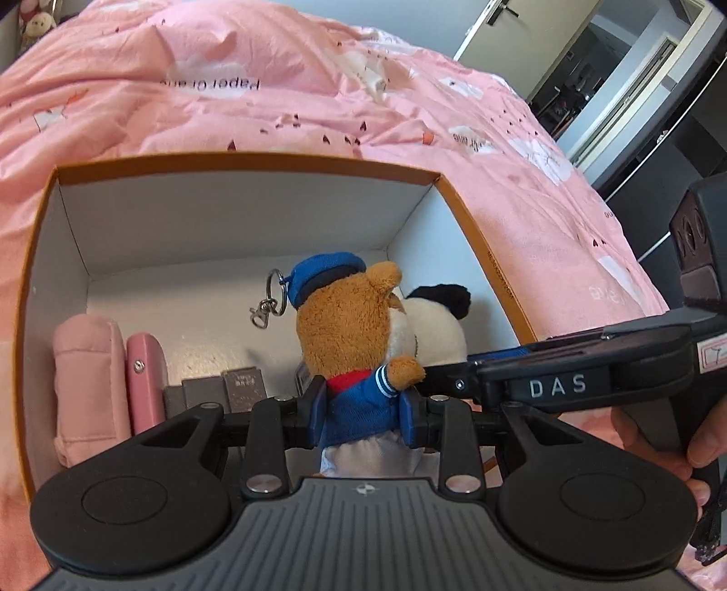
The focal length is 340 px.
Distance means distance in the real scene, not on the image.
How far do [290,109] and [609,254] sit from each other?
1.957 feet

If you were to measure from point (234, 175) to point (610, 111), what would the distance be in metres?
3.474

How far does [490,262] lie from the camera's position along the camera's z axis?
0.808 ft

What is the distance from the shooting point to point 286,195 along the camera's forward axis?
23.9 cm

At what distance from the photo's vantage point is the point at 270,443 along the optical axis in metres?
0.076

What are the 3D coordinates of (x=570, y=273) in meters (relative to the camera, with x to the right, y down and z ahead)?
(0.218, -0.033, 0.312)

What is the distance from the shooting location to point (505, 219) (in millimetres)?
333

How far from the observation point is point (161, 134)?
27.8 centimetres

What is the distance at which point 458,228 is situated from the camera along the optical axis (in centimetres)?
26.9

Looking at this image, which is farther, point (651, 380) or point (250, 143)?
point (250, 143)

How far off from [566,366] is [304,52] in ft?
1.975

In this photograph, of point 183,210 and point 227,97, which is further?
point 227,97

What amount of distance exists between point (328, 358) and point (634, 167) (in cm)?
224.9

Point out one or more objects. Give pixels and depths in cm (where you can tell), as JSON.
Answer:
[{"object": "brown plush bear", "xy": [350, 328], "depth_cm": 14.7}, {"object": "open doorway", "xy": [605, 77]}, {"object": "pink duvet", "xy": [273, 91], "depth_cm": 46.4}, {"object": "pink pouch", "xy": [87, 382], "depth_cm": 11.2}, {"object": "open box", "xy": [255, 165], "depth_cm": 20.3}, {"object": "pink case", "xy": [146, 382], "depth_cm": 13.6}]

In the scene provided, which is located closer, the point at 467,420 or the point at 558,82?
the point at 467,420

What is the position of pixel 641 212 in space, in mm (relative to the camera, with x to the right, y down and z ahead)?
(1604, -531, 1424)

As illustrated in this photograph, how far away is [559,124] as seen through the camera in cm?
340.3

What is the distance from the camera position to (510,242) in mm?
326
